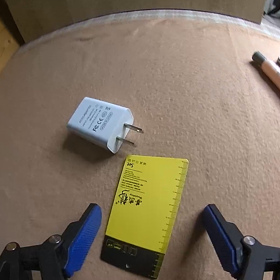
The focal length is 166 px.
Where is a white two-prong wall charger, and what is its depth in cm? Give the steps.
Location: (100, 124)
Edge pixels: (94, 143), (116, 104)
Span in pixels = sqrt((116 - 94)^2 + (143 - 104)^2) = 45 px
True span ≈ 3.5 cm
Distance = focal length * true span / span in pixels = 166 * 3.5 / 45 = 12.9 cm
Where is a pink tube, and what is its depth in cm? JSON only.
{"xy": [277, 79], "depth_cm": 12.5}
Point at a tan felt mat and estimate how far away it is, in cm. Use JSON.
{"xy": [204, 110], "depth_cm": 13.7}
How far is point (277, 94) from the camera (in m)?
0.132
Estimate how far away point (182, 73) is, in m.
0.150
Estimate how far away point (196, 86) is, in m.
0.144
